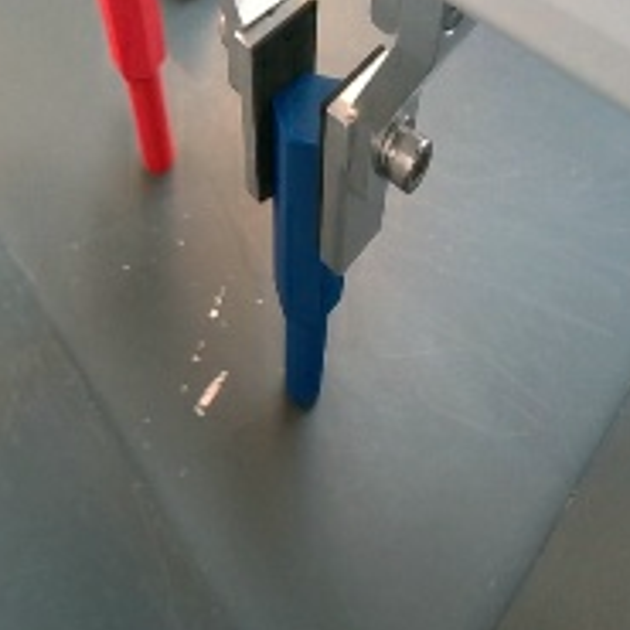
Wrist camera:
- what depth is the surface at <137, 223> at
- That's 9.6 inches.
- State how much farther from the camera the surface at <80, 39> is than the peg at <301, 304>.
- Looks like 4.5 inches.
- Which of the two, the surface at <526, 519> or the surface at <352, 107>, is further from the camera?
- Probably the surface at <526, 519>.
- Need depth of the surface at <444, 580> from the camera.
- I'd estimate 7.4 inches.
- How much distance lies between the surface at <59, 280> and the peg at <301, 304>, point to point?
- I'd say 4.7 inches.
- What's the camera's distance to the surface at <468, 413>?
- I'd say 8.5 inches.
